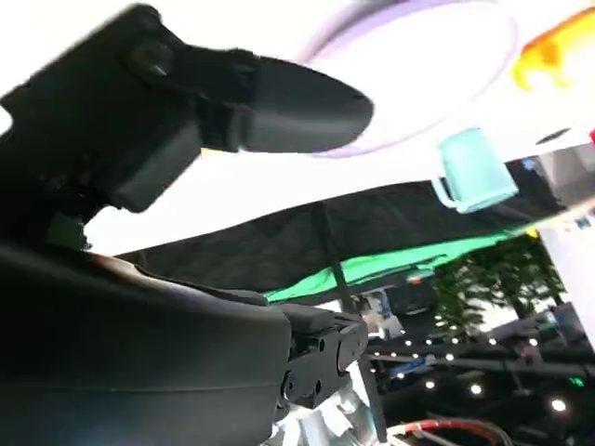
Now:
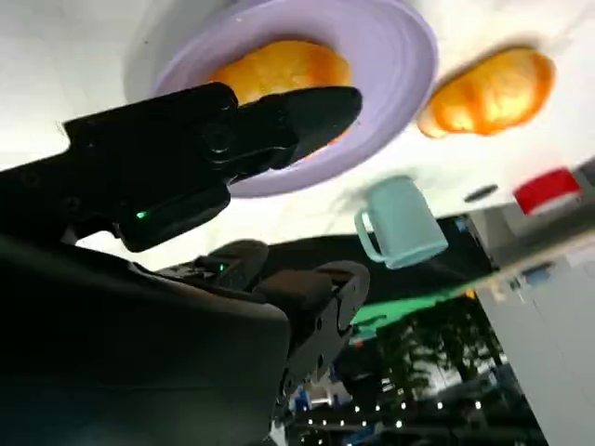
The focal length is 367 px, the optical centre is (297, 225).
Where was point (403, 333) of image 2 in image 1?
[458, 271]
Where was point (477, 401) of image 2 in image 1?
[532, 338]
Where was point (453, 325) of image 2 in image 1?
[511, 264]
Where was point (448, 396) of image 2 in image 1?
[502, 332]
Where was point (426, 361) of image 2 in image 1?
[481, 299]
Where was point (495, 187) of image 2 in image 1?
[570, 129]
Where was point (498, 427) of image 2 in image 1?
[554, 363]
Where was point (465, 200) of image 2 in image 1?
[537, 143]
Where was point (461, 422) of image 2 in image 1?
[515, 357]
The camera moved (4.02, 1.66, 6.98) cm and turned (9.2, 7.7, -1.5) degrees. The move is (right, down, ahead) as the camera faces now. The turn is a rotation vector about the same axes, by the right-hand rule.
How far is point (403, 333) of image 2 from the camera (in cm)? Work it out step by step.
In image 1: (458, 271)
Lens distortion: small
With the camera's turn undone = (458, 271) rotated by (-9.2, -7.7, 1.5) degrees = (404, 332)
Disparity in x = 404 - 403 = 1 px, too small to triangulate
Depth by eye: about 379.5 cm
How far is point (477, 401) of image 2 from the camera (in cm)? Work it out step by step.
In image 1: (532, 338)
Lens distortion: small
With the camera's turn undone = (532, 338) rotated by (-9.2, -7.7, 1.5) degrees = (476, 401)
Disparity in x = 476 - 477 = -1 px, too small to triangulate
Depth by eye: about 436.8 cm
